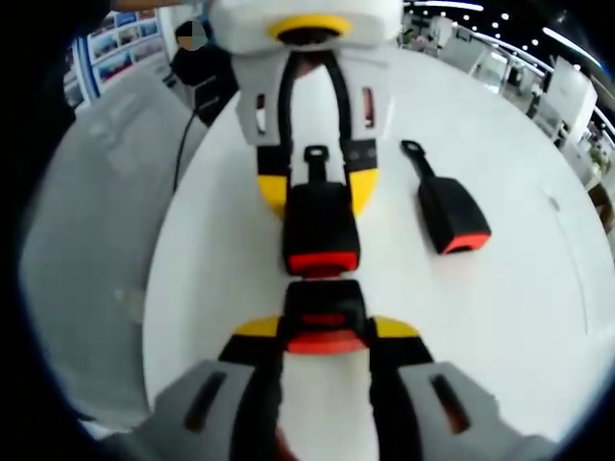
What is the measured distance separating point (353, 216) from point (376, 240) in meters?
0.04

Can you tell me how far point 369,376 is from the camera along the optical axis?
0.11 m

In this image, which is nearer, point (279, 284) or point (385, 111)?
point (385, 111)

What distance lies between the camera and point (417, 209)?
0.577 feet

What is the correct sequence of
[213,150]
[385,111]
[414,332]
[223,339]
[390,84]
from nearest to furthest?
[414,332]
[385,111]
[223,339]
[213,150]
[390,84]

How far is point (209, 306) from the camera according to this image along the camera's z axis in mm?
138

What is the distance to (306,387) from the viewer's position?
0.11m

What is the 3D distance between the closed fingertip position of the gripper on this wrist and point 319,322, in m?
0.03

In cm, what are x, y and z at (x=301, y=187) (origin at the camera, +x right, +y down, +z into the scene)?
(-1.2, -3.5, 15.8)

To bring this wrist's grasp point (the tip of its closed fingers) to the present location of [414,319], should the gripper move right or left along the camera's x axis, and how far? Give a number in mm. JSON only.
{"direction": "right", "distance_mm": 67}

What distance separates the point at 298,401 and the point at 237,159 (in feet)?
0.84

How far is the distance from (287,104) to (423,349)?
0.15 m

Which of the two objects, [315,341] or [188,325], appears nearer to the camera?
[315,341]

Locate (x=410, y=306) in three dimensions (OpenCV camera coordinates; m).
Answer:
(0.069, 0.055, 0.132)

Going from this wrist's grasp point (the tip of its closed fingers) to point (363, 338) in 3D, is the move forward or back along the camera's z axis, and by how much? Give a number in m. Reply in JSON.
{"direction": "back", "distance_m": 0.027}

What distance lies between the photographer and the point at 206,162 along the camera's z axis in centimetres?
23.5

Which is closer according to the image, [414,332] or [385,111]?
[414,332]

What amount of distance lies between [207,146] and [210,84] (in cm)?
165.1

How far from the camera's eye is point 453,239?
0.13 metres

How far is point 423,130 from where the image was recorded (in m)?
0.26

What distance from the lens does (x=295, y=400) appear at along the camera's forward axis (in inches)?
4.00

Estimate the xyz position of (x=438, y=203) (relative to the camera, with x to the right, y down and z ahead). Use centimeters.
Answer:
(10.1, -2.4, 14.5)

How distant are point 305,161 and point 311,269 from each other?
0.13 metres

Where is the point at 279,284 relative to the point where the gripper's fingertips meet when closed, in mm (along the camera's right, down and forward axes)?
(-32, -23, 21)

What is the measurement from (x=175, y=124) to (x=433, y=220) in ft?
1.18

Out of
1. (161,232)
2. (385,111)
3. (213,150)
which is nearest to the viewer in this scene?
(385,111)

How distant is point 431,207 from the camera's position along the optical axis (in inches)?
6.00
